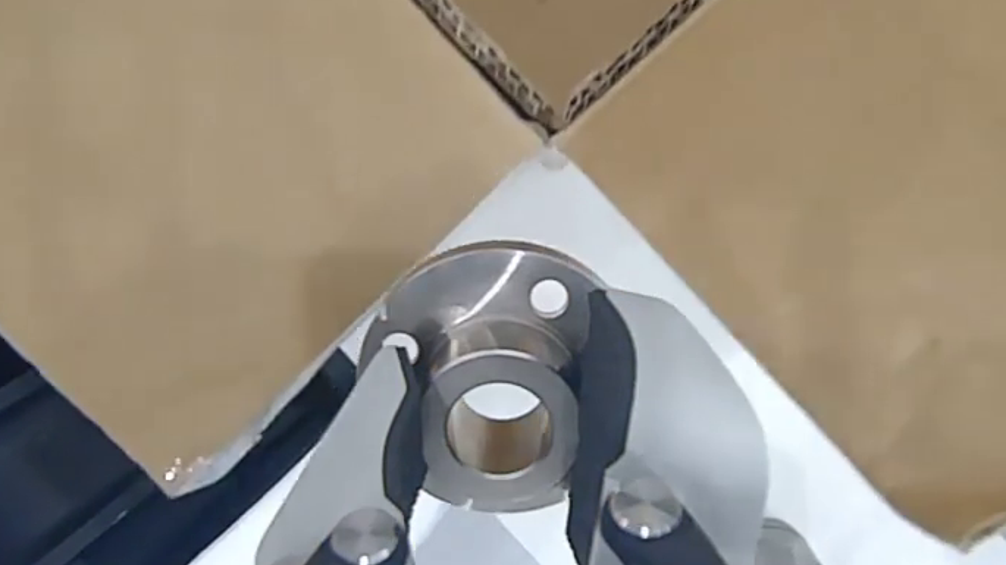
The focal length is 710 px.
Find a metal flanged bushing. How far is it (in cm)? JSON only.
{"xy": [489, 323], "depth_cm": 13.0}
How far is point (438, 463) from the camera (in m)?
0.133
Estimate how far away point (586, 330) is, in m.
0.131
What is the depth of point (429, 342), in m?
0.133
